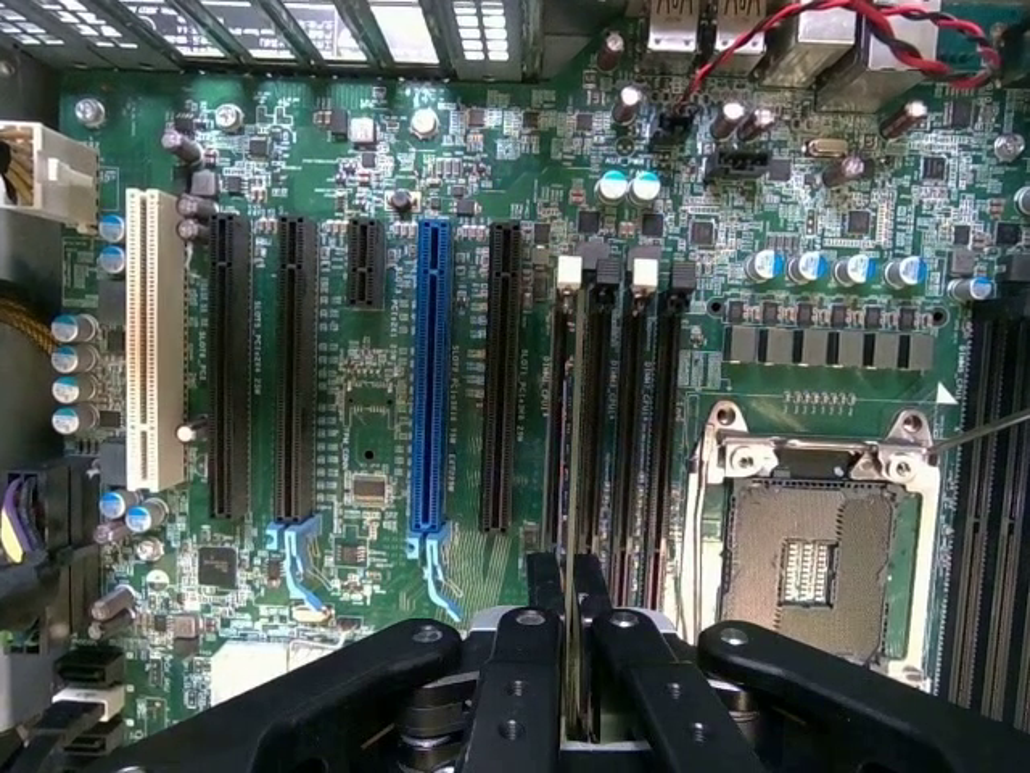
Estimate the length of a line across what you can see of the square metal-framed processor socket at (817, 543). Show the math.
Real size: about 7.8 cm
Edges: (682, 536), (936, 550)
Apparent size = sqrt((936 - 682)^2 + (550 - 536)^2) = 254 px
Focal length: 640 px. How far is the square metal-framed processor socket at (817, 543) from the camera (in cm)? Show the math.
Depth = focal length * real size / apparent size = 640 * 7.8 / 254 = 19.7 cm
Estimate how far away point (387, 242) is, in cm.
19.0
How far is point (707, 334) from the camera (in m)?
0.189
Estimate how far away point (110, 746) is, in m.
0.197
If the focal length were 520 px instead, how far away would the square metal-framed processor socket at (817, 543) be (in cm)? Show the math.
Depth = focal length * real size / apparent size = 520 * 7.8 / 254 = 16.0 cm
